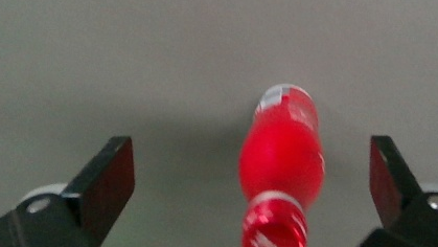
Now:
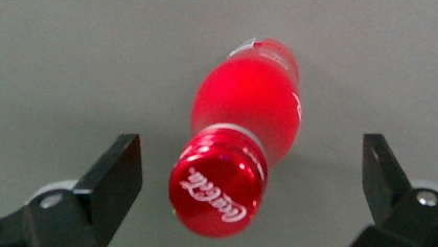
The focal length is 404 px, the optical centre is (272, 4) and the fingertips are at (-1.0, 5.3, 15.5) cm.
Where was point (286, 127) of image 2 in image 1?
[313, 182]
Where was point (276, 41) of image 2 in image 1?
[298, 91]
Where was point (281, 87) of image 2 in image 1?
[309, 148]
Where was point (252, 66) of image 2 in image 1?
[286, 132]
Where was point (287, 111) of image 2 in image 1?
[315, 167]
